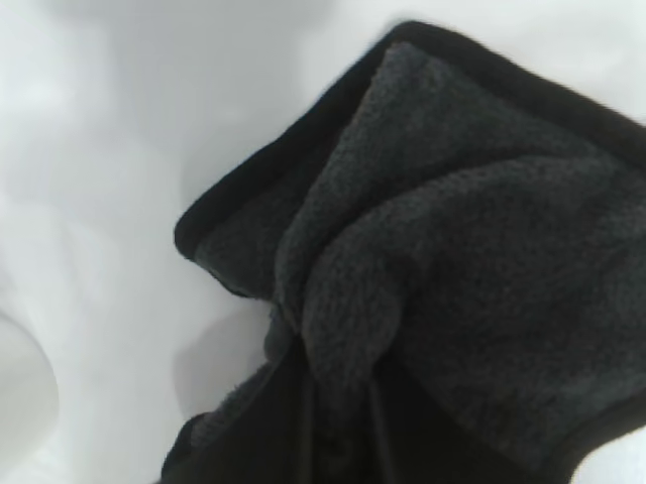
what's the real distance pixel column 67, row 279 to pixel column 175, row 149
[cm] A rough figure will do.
They're about 5 centimetres apart.
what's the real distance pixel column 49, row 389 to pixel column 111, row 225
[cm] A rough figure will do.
They're about 5 centimetres apart.
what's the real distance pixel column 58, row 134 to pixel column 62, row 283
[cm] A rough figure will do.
They're about 4 centimetres apart.
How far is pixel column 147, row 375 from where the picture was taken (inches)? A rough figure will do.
Depth: 6 inches.
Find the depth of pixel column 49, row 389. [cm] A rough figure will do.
That's 15 centimetres.
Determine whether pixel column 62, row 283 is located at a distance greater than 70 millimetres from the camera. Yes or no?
yes
